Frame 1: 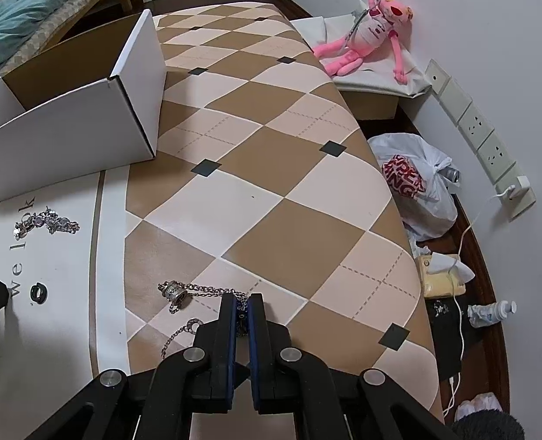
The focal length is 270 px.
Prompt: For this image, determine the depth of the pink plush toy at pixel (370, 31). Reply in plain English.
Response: About 59.1 cm from the camera.

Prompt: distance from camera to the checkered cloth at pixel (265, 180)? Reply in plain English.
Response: Its depth is about 16.0 cm.

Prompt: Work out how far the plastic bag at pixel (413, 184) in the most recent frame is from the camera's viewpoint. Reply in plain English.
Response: Somewhere near 49.9 cm.

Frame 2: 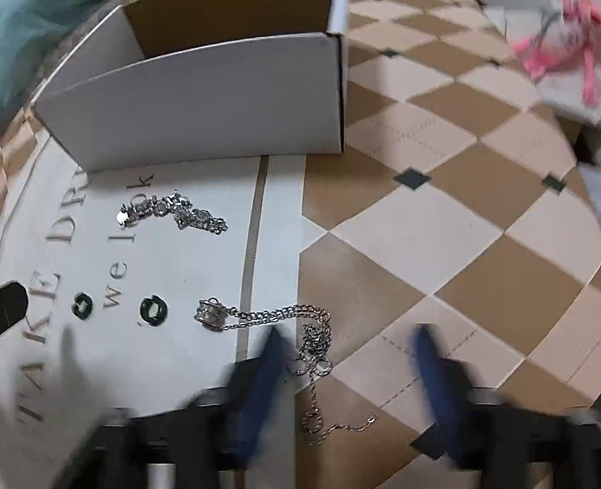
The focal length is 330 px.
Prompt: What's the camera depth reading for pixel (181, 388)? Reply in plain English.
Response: 12.6 cm from the camera.

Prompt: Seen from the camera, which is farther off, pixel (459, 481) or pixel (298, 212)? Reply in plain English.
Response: The farther one is pixel (298, 212).

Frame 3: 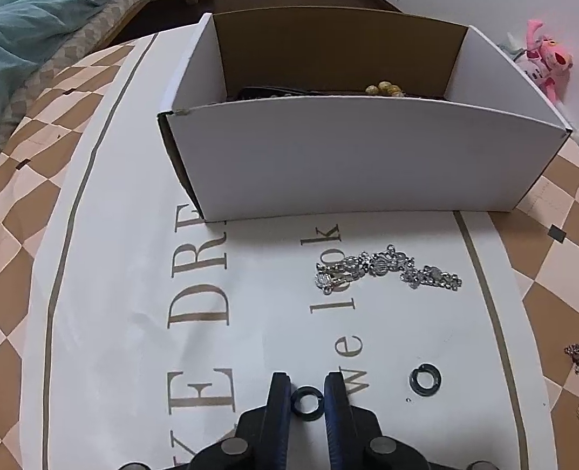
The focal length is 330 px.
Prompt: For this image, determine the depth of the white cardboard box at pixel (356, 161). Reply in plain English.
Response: Estimated at 13.5 cm.

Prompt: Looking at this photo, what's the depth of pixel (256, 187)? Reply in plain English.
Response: Around 14.6 cm.

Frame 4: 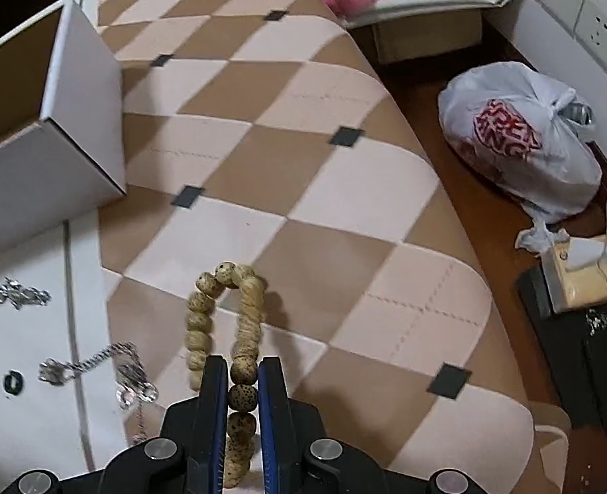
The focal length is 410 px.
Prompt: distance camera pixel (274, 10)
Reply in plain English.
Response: Pixel (274, 10) sits about 24.8 cm away.

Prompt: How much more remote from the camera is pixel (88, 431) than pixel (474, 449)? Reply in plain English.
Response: I'd say 2.2 cm.

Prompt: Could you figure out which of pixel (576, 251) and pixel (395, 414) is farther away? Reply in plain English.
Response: pixel (576, 251)

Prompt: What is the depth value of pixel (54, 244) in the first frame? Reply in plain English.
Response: I'd estimate 13.5 cm.

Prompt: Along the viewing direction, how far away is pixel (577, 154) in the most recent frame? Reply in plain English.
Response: Close to 50.6 cm.

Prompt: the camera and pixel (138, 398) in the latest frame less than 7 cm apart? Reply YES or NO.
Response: NO

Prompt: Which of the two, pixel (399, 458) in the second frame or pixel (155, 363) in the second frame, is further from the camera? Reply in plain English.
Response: Pixel (155, 363) in the second frame is farther.

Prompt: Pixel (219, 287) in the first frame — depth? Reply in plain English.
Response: Roughly 13.1 cm.

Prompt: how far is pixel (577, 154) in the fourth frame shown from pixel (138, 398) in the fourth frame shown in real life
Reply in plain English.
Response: That's roughly 63.5 cm.

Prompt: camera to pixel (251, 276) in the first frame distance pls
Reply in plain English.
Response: Roughly 13.4 cm.

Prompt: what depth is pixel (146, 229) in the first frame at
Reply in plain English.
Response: Estimated at 14.3 cm.

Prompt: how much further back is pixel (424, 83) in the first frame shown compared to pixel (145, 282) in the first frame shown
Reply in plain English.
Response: Roughly 45.0 cm.

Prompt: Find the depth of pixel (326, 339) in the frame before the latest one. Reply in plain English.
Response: It's roughly 13.1 cm from the lens.

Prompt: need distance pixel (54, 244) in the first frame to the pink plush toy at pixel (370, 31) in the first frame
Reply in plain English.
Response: Close to 83.8 cm.

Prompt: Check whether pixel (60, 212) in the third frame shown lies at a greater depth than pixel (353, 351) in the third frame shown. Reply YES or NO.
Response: YES

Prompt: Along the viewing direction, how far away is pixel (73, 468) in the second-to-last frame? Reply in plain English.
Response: I'd say 9.8 cm.

